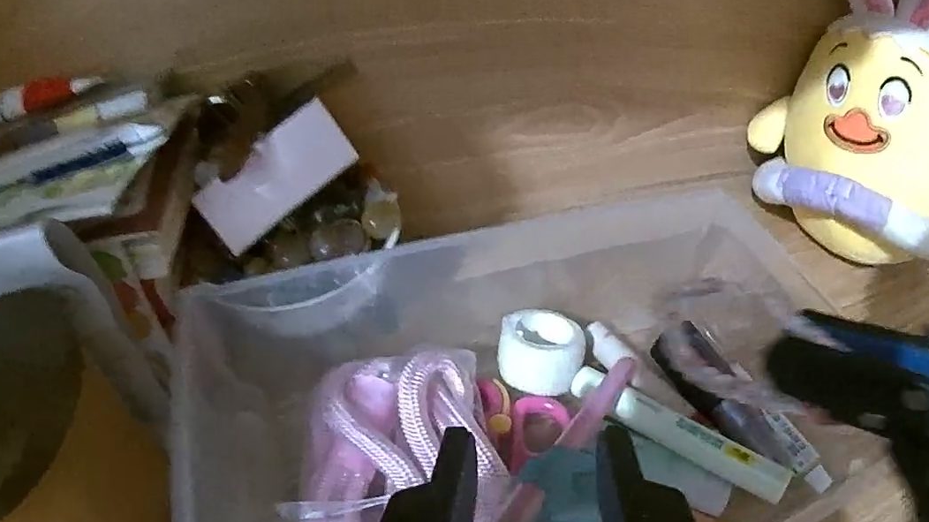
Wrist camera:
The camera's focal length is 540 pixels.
Would the tape roll make it through a 3 in-wide passage? Write 1 for yes and 0 for no.
=> 1
Work out how far the tape roll is from the camera's viewpoint. Reply in plain English.
=> Approximately 9.3 in.
The yellow bunny-eared plush vs the teal bow, which is nearer the lens? Reply in plain English.
=> The teal bow sits closer.
